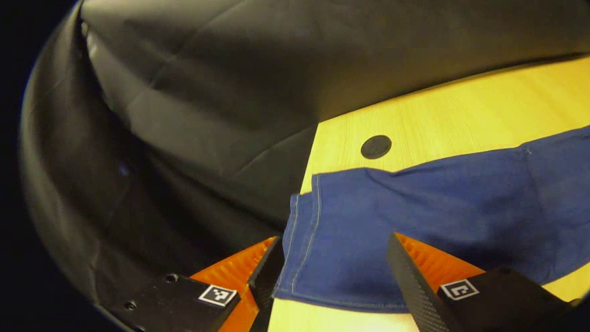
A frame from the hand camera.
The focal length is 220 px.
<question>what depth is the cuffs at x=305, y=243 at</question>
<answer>30.3 cm</answer>
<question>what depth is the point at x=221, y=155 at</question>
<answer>51.5 cm</answer>
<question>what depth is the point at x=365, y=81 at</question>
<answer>34.7 cm</answer>
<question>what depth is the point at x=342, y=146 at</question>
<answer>40.1 cm</answer>
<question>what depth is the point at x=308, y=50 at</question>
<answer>30.1 cm</answer>
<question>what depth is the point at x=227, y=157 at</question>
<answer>52.0 cm</answer>
